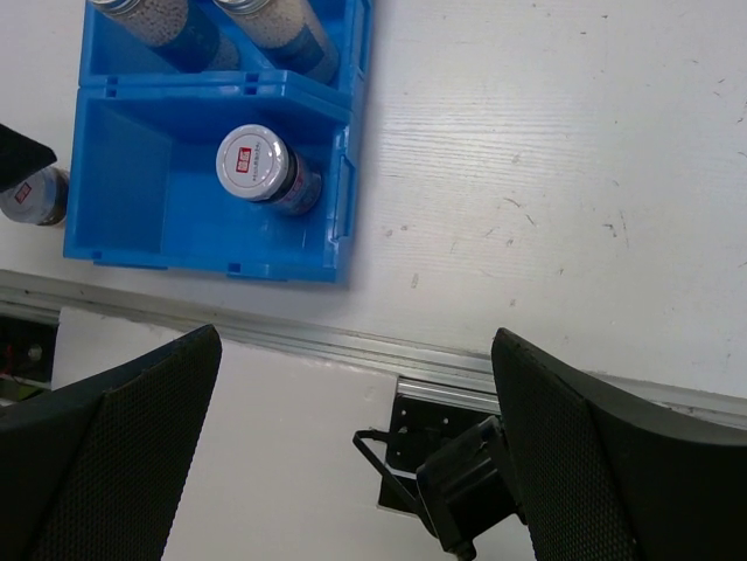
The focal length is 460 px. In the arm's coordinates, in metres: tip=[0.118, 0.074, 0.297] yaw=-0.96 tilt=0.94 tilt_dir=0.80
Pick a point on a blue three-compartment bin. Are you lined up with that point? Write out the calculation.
Blue three-compartment bin: at (148, 207)
Where the gripper would land if lowered vertically: (446, 313)
Error right in the image: about -0.308 m
Error up in the image: about 0.108 m
Image right, in the arm's axes = (cos(yaw), sin(yaw)) = (cos(-0.96), sin(-0.96)) = (0.574, -0.819)
Image up, in the arm's axes = (-sin(yaw), cos(yaw)) = (0.819, 0.574)
Move = error right * image right + error up * image up = -0.308 * (0.574, -0.819) + 0.108 * (0.819, 0.574) = (-0.088, 0.314) m
Goal = tip + move = (0.118, 0.074) + (-0.088, 0.314) = (0.030, 0.388) m
Distance to move = sqrt((-0.088)^2 + 0.314^2) = 0.326 m
Lined up (within 0.02 m)? 0.326 >= 0.02, so no
